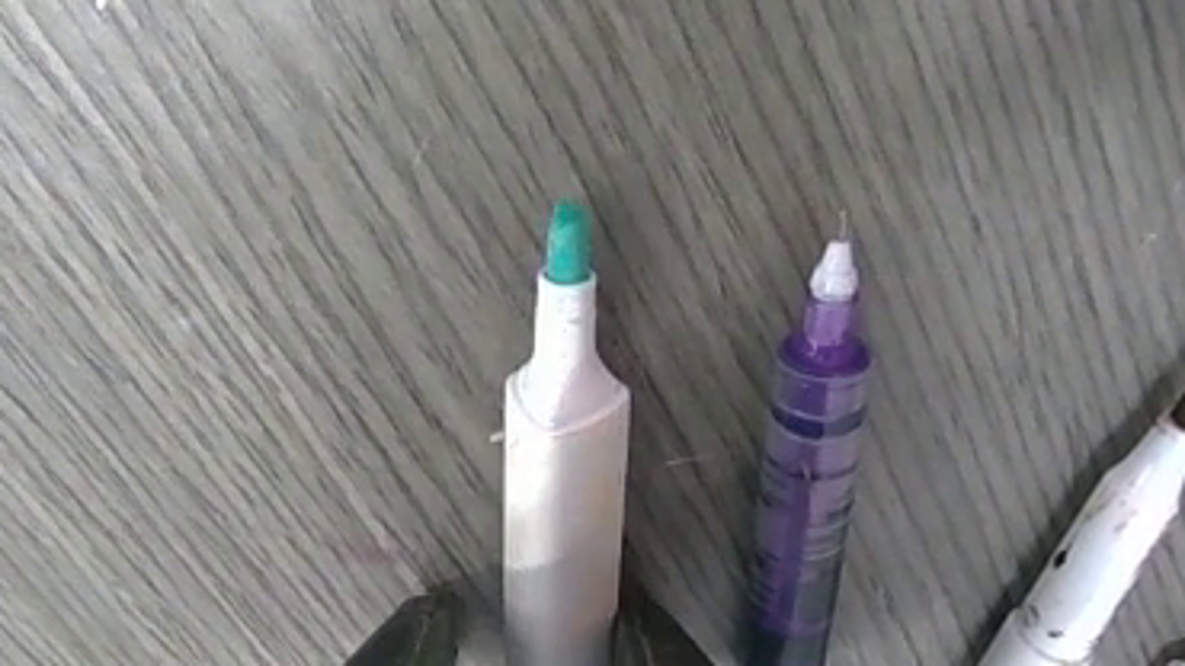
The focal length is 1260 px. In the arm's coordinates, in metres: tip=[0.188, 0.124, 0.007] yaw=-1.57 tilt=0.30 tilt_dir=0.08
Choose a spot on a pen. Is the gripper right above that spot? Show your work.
Pen: pixel (1039, 654)
Where the gripper would land: (531, 626)
Gap right in the picture ≈ 0.056 m
Gap up in the picture ≈ 0.005 m (measured in the arm's xy plane; from this camera angle, the point appears below the landing spot)
Picture right, in the arm's axes = (cos(yaw), sin(yaw)) = (cos(-1.57), sin(-1.57)) = (0.001, -1.000)
Picture up, in the arm's axes = (-sin(yaw), cos(yaw)) = (1.000, 0.001)
Move = gap right × picture right + gap up × picture up = 0.056 × (0.001, -1.000) + 0.005 × (1.000, 0.001) = (0.005, -0.056) m
New position = tip + move = (0.188, 0.124) + (0.005, -0.056) = (0.193, 0.068) m
Distance to move = √(0.005² + (-0.056)²) = 0.056 m
Lined up (within 0.02 m)? 0.056 ≥ 0.02, so no
